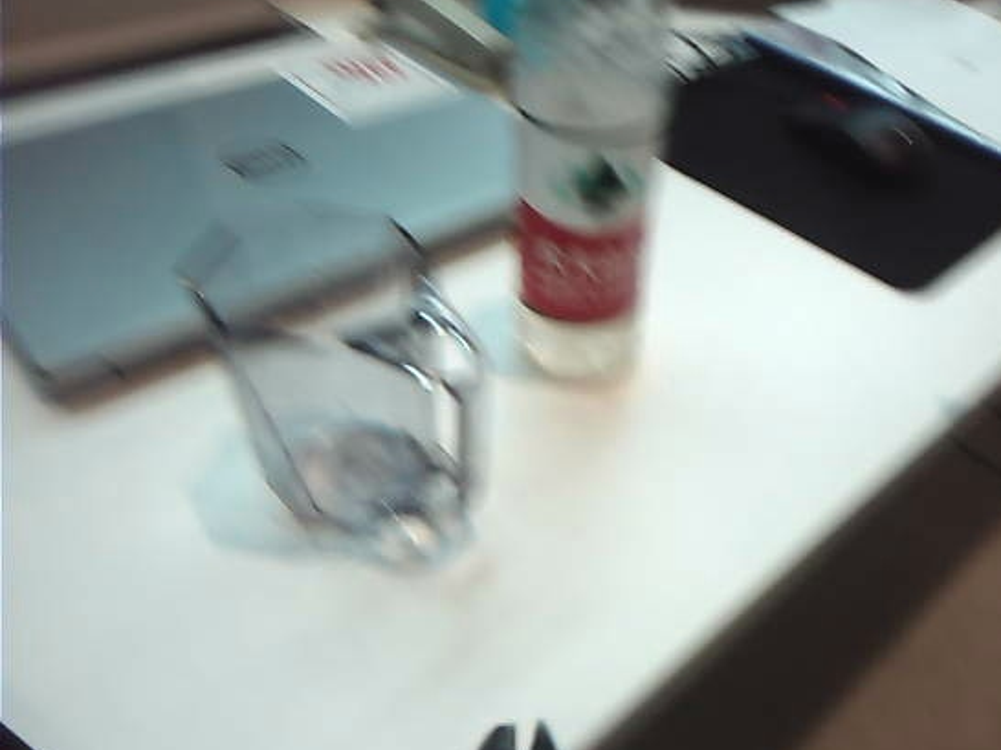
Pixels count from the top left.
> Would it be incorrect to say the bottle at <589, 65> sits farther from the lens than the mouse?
yes
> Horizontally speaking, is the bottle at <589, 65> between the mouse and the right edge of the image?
no
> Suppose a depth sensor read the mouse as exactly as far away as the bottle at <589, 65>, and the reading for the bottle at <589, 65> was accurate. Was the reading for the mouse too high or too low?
too low
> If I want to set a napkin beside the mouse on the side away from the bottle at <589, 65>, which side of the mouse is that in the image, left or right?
right
